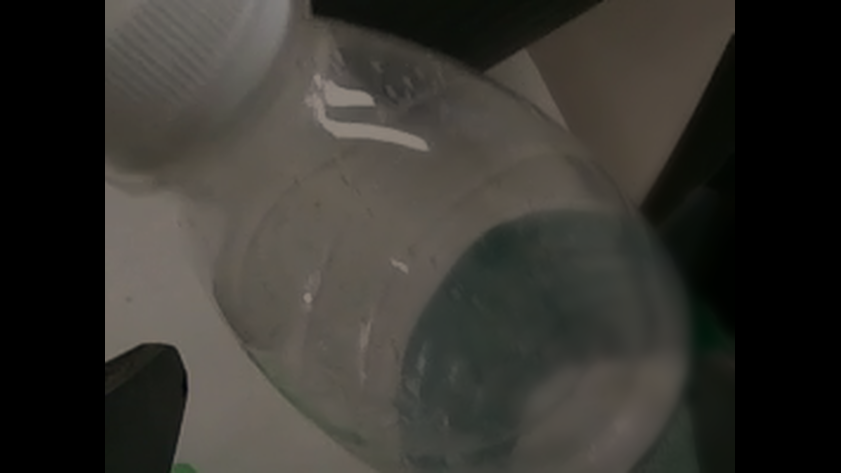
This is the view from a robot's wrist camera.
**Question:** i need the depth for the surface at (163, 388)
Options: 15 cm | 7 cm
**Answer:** 15 cm

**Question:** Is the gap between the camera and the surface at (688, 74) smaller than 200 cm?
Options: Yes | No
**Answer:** Yes

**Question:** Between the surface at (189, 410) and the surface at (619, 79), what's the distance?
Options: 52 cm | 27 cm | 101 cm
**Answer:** 52 cm

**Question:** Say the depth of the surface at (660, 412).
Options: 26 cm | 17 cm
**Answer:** 17 cm

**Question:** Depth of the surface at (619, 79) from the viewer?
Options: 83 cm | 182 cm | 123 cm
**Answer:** 83 cm

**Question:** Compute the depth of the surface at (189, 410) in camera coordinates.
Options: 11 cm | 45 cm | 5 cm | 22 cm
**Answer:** 45 cm

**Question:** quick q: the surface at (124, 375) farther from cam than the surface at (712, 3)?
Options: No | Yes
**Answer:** No

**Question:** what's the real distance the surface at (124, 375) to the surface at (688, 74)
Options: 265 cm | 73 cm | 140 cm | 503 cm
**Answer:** 73 cm

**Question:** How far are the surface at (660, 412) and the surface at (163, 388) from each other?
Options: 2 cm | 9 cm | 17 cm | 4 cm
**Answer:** 9 cm

